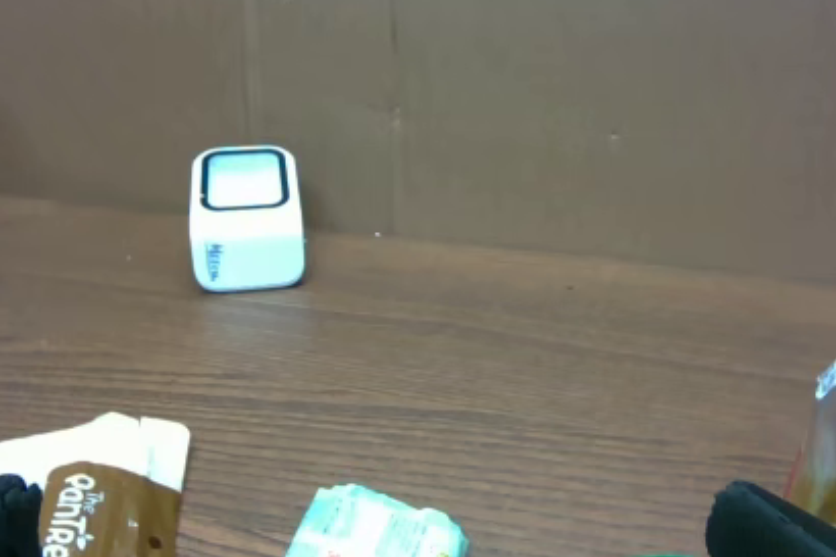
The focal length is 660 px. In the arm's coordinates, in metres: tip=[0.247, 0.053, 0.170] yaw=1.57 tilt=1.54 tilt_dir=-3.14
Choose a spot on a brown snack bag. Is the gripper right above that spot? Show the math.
Brown snack bag: at (107, 466)
Spot straight below the gripper: below the image
Error right in the image ≈ -0.139 m
Error up in the image ≈ 0.172 m
Image right, in the arm's axes = (cos(yaw), sin(yaw)) = (cos(1.57), sin(1.57)) = (0.001, 1.000)
Image up, in the arm's axes = (-sin(yaw), cos(yaw)) = (-1.000, 0.001)
Move = error right × image right + error up × image up = -0.139 × (0.001, 1.000) + 0.172 × (-1.000, 0.001) = (-0.172, -0.139) m
Target = tip + move = (0.247, 0.053) + (-0.172, -0.139) = (0.075, -0.086) m
Length of the move = √((-0.172)² + (-0.139)²) = 0.221 m
Lined up (within 0.02 m)? 0.221 ≥ 0.02, so no
